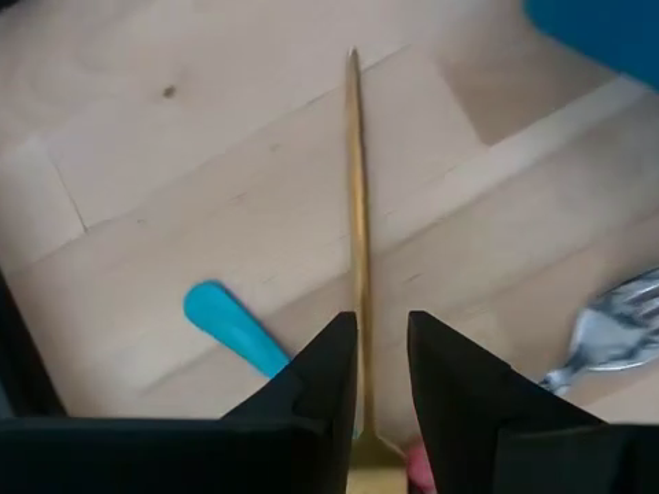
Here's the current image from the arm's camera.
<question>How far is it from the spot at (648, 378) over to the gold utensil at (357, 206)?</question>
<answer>~116 mm</answer>
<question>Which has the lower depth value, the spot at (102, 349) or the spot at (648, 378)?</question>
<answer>The spot at (648, 378), I think.</answer>
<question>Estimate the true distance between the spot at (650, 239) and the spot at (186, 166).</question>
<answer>Just about 168 mm.</answer>
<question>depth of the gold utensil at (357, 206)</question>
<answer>That's 160 mm.</answer>
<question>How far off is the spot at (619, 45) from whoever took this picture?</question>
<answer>Maybe 136 mm.</answer>
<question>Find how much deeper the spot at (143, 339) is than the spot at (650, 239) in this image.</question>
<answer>Approximately 26 mm.</answer>
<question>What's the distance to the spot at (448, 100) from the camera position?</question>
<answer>About 158 mm.</answer>
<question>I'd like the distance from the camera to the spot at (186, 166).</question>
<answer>Roughly 172 mm from the viewpoint.</answer>
